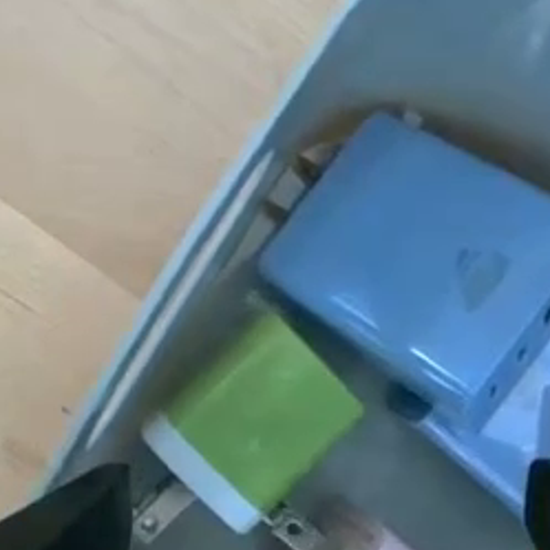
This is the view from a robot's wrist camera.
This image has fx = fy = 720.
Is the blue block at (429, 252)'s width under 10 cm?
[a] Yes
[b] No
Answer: a
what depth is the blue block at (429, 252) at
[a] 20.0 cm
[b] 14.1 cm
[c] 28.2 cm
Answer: b
